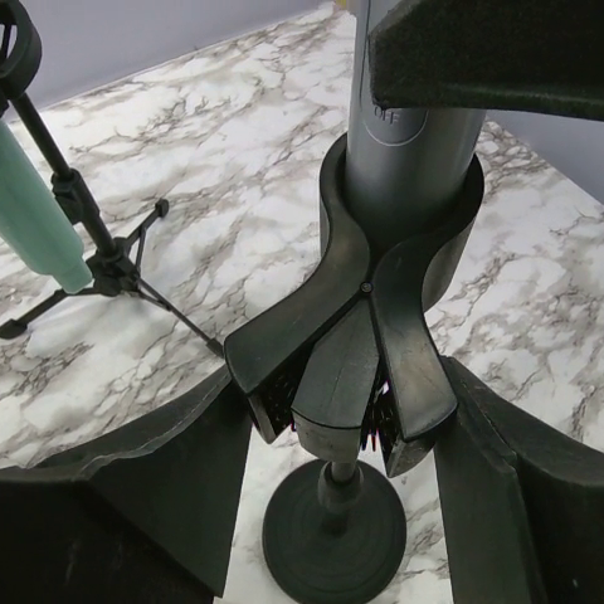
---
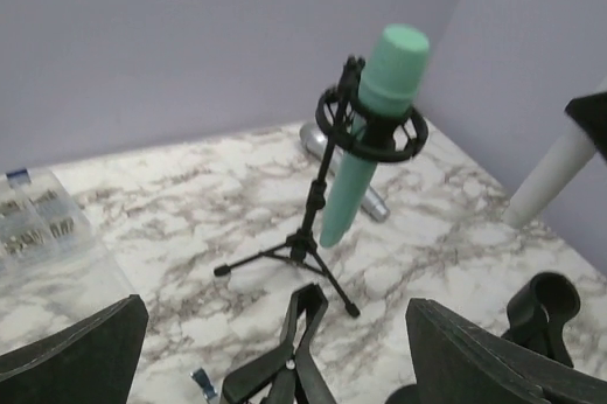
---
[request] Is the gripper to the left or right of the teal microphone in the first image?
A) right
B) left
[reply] A
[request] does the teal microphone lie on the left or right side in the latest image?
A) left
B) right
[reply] B
